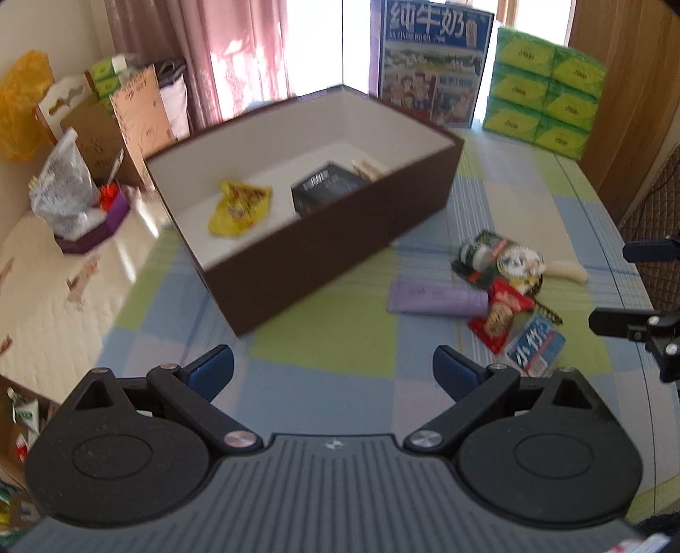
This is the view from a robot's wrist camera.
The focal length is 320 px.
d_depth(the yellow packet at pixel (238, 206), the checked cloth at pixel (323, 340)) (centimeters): 9.6
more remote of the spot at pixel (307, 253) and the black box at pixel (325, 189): black box at pixel (325, 189)
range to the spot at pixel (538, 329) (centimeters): 29.2
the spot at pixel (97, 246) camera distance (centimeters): 79.3
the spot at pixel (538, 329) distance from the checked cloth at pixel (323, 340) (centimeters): 23.7
